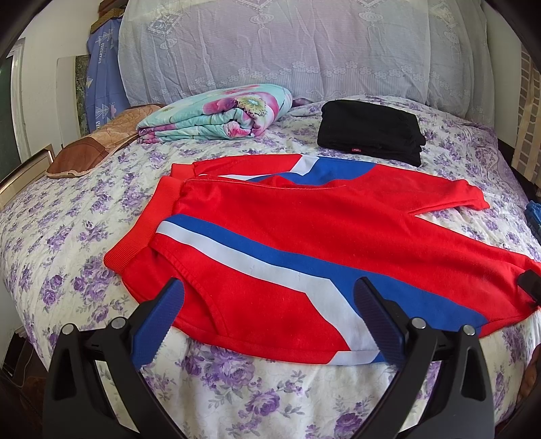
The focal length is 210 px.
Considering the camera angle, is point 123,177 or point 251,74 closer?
point 123,177

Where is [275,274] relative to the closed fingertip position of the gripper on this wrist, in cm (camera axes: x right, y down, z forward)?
(0.7, 1.0, 4.4)

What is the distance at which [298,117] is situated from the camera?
0.689 metres

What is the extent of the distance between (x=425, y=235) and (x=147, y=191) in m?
0.404

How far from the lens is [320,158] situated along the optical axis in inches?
13.93

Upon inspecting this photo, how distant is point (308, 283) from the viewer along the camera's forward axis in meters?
0.169

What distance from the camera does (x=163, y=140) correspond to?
21.46 inches

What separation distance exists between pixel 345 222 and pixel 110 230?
0.941 feet

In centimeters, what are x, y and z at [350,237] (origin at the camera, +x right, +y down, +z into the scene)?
(8.3, 1.6, 19.9)

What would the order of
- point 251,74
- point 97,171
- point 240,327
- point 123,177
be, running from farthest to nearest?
1. point 251,74
2. point 97,171
3. point 123,177
4. point 240,327

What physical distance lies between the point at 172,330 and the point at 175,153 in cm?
39.3

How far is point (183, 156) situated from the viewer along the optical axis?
16.07 inches

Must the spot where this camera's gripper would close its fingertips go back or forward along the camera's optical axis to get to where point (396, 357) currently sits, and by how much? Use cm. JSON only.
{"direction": "back", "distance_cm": 7.5}

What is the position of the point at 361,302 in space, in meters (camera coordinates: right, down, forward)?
(0.049, 0.043, 0.096)

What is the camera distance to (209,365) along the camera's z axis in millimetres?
116

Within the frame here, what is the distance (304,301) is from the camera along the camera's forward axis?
155 millimetres

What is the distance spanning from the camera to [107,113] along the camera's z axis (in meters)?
0.911

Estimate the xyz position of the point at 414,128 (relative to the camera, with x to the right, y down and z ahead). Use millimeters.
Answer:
(375, -240, 396)

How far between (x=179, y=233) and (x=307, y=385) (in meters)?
0.163

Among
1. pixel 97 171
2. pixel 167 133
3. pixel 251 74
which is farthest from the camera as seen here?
pixel 251 74

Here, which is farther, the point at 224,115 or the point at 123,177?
the point at 224,115

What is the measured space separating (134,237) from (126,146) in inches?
22.51

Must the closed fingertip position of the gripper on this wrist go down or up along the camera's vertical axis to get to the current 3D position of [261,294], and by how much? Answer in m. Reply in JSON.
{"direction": "down", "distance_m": 0.023}

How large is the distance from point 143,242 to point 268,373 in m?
0.153

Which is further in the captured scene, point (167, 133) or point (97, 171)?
point (167, 133)

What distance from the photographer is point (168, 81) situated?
75.5 cm

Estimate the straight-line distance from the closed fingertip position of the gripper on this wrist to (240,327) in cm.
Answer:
4.4
